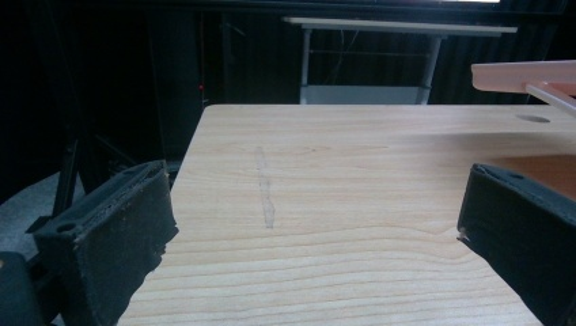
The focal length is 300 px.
Q: Which object lies further away from the lens, the spot at <231, 262> or the spot at <488, 155>? Use a full sentence.
A: Between the spot at <488, 155> and the spot at <231, 262>, the one that lies farther from the camera is the spot at <488, 155>.
Q: What's the camera depth reading for the spot at <222, 261>? Use a full sentence.
A: The depth of the spot at <222, 261> is 0.191 m.
Q: Compute the depth of the spot at <265, 144> in camera coordinates. Use a full sentence.
A: The range from the camera to the spot at <265, 144> is 0.365 m.
Q: i need the depth for the spot at <329, 309>
Use a full sentence.
A: Along the camera's viewing axis, the spot at <329, 309> is 0.163 m out.
Q: Depth to the spot at <12, 103>, please. Use a full sentence.
A: The spot at <12, 103> lies at roughly 1.133 m from the camera.
Q: If I'm looking through this camera, how far away is the spot at <186, 179>? Use a full sentence.
A: The camera sees the spot at <186, 179> at a depth of 0.282 m.
